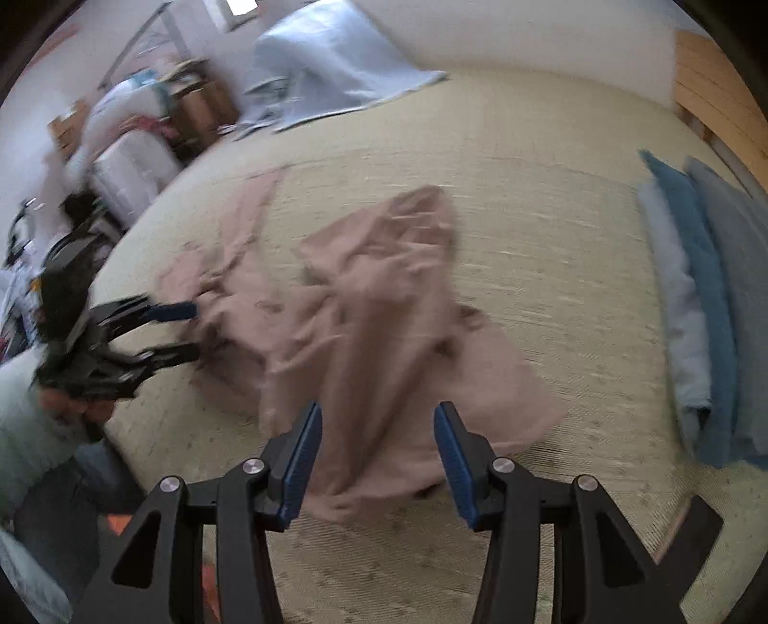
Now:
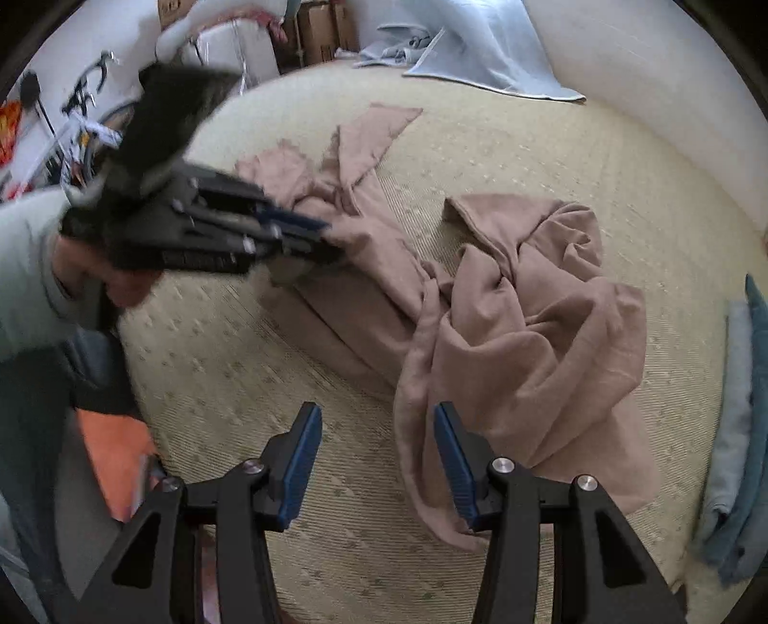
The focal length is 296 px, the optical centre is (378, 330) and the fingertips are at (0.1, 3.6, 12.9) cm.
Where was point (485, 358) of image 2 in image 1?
[289, 373]
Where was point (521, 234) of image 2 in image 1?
[350, 248]
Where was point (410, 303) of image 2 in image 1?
[258, 350]
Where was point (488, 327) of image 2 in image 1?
[302, 346]
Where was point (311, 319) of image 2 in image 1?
[223, 385]
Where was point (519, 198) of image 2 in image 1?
[357, 214]
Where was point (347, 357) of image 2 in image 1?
[249, 403]
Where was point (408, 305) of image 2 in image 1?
[257, 353]
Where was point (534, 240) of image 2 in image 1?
[372, 246]
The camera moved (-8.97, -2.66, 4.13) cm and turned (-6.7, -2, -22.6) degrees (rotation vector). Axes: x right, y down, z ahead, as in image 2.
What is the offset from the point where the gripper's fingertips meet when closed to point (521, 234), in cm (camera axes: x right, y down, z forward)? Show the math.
Same point in image 1: (350, 248)
Lens distortion: too large to triangulate
Depth ≈ 21.8 cm
Right of the camera ≈ 12.1 cm
Down from the camera ≈ -8.2 cm
From the fingertips = (right, down, depth) − fingertips = (12.1, -8.2, 21.8) − (0.1, 3.6, 12.9) = (12.0, -11.8, 8.9) cm
Is that point where the fingertips would close? no
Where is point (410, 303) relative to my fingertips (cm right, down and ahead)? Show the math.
Same point in image 1: (258, 350)
Lens distortion: small
With the camera's turn undone = (258, 350) rotated by (6.7, 2, 22.6) degrees = (277, 271)
Disparity in x = 277 − 410 = -133 px
Pixels from centre = 277 − 378 = -101 px
Depth = (focal length × move right − pixels from centre × move ahead) ÷ disparity = (296 × (-8.97) − (-101) × 4.13) ÷ (-133) = (-2655.12 − (-417.13)) ÷ (-133) = -2237.99 ÷ (-133) = 16.8 cm
Right of the camera = (x − centre x) × depth ÷ focal length = (410 − 378) × 16.8 ÷ 296 = 1.8 cm
Down from the camera = (y − centre y) × depth ÷ focal length = (303 − 330) × 16.8 ÷ 296 = -1.5 cm
From the fingertips = (right, down, depth) − fingertips = (1.8, -1.5, 16.8) − (0.1, 3.6, 12.9) = (1.7, -5.1, 3.9) cm
Is that point where the fingertips would close? no
